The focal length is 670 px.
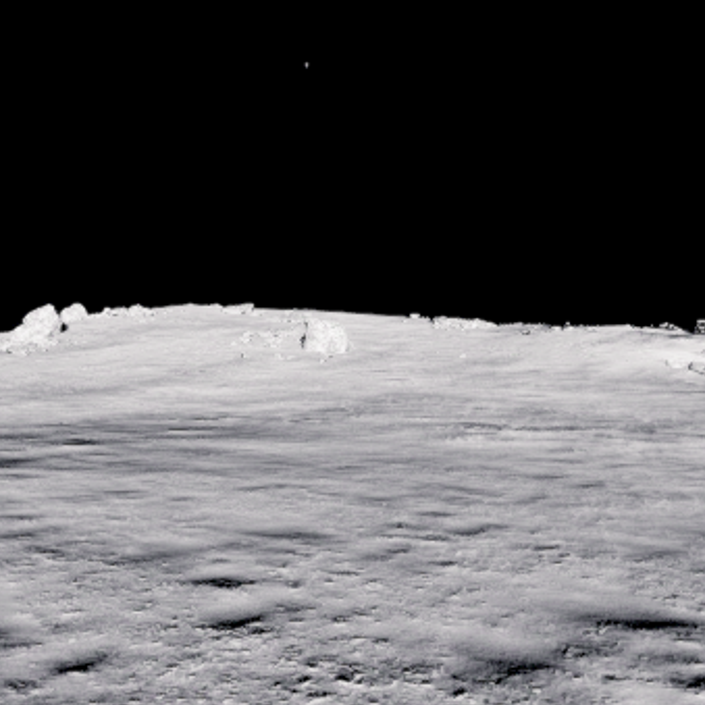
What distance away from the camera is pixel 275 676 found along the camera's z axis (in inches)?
176

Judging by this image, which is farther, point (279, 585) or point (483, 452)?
point (483, 452)

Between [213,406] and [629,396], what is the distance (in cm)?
1783

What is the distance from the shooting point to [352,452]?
15802mm

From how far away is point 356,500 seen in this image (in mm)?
10469

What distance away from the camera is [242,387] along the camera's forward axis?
1310 inches

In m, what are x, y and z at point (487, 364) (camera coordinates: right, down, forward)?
(7.86, 0.92, 39.78)

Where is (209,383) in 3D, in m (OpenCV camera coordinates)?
(-7.66, 1.78, 34.83)

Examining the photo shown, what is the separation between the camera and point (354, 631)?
17.5 feet

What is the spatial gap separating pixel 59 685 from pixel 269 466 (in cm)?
935

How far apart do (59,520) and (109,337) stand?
43.3m

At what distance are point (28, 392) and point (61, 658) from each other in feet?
105

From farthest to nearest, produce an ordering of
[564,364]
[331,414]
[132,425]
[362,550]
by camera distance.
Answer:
[564,364]
[331,414]
[132,425]
[362,550]

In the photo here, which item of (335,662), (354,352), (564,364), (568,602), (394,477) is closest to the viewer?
(335,662)

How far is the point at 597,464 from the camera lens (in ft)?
47.5

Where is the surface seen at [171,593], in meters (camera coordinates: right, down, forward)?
(-1.71, 2.30, 6.05)

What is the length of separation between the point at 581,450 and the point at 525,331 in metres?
33.0

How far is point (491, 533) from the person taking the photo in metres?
8.70

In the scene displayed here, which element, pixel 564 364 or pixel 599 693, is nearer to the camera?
pixel 599 693

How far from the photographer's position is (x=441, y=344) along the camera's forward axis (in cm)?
4758

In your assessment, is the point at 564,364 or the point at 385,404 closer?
the point at 385,404

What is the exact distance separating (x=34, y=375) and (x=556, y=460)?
32987 mm

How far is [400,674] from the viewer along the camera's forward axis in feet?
15.0
